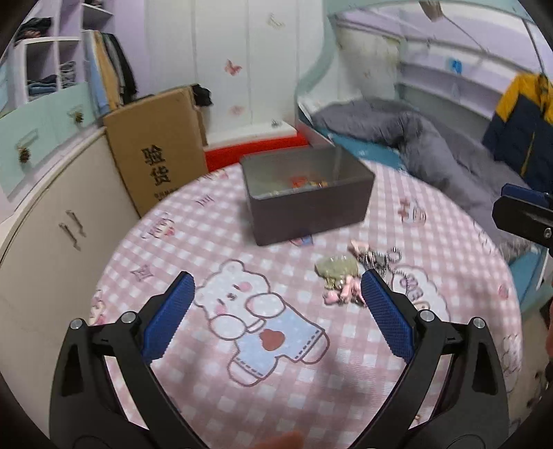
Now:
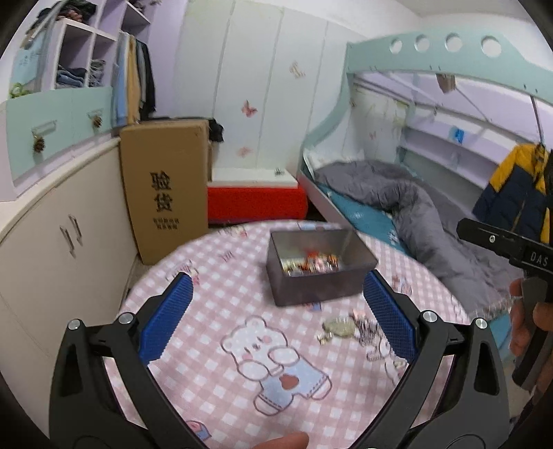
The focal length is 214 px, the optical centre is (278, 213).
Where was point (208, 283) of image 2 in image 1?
[183, 231]
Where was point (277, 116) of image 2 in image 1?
[263, 69]
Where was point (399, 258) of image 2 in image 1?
[407, 181]
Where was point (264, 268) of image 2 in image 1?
[245, 206]
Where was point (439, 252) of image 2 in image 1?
[453, 182]
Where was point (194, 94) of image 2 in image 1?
[173, 66]
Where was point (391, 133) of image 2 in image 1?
[386, 71]
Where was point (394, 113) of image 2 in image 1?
[386, 50]
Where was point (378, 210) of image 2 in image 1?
[384, 147]
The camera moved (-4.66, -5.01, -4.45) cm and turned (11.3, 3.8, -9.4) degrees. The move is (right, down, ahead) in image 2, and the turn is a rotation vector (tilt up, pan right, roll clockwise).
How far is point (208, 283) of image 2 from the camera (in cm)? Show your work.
Match in image 1: (183, 231)
Lens distortion: too large to triangulate
Depth by eye ~ 28.8 cm
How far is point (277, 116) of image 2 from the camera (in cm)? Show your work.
Match in image 1: (263, 69)
Lens distortion: too large to triangulate
Depth by eye ~ 160.9 cm
